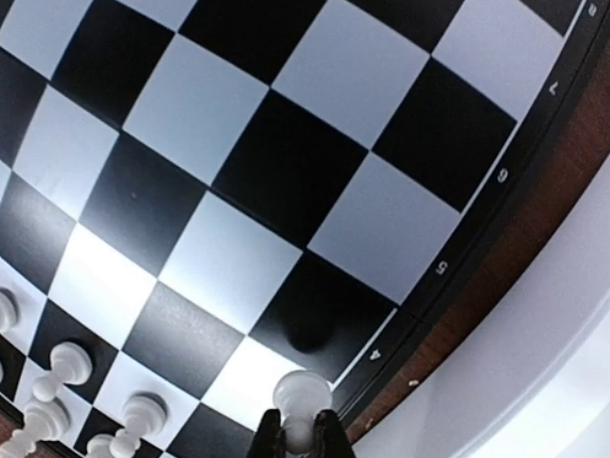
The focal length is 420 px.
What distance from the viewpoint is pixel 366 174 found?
0.363 ft

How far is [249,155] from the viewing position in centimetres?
11.0

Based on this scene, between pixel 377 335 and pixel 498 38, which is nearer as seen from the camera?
pixel 498 38

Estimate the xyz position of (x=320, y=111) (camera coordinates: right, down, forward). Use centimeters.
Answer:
(0.4, -3.1, 10.7)

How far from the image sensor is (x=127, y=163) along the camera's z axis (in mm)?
112

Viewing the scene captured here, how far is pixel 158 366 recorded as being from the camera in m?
0.126

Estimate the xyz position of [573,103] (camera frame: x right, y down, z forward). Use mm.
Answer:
(81, -36, 103)

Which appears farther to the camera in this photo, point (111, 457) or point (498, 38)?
point (111, 457)

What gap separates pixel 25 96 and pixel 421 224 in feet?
0.423

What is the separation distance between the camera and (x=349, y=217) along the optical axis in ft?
0.371

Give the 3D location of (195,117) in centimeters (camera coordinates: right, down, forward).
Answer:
(-3.0, -3.0, 10.8)

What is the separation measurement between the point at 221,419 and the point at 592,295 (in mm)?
121

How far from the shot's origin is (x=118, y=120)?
109 mm

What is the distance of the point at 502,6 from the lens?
0.098 m

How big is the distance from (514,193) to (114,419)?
6.10 inches

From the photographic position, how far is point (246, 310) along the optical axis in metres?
0.120

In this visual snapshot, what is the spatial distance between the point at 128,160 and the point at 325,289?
6.8cm

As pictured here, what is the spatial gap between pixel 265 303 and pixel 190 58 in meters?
0.073

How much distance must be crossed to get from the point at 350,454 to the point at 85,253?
0.097 metres

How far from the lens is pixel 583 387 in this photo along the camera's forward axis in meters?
0.138

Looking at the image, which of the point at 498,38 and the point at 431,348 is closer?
the point at 498,38
